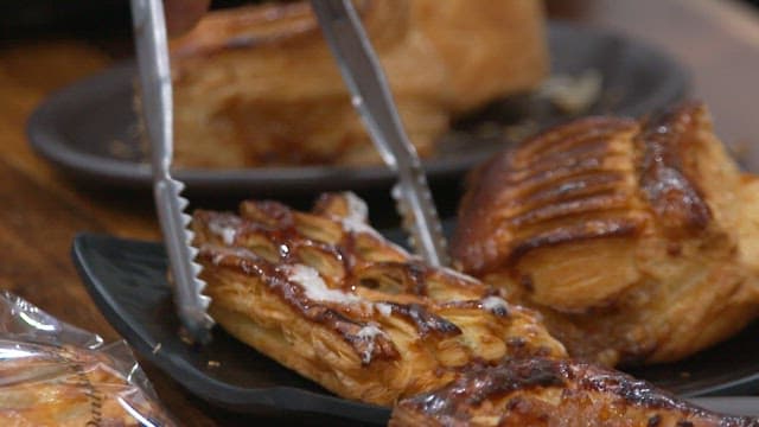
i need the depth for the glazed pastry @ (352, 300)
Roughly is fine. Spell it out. five hundred fifty-one millimetres
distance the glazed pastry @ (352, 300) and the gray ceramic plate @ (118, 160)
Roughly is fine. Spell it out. two hundred two millimetres
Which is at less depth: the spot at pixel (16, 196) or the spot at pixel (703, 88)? the spot at pixel (16, 196)
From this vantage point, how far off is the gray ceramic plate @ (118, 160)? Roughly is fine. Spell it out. seven hundred twenty-eight millimetres
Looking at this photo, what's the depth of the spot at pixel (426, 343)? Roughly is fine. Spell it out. five hundred thirty-seven millimetres
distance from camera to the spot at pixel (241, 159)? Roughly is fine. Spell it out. seven hundred twenty-five millimetres
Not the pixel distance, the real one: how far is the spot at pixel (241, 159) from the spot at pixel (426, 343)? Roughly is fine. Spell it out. two hundred five millimetres
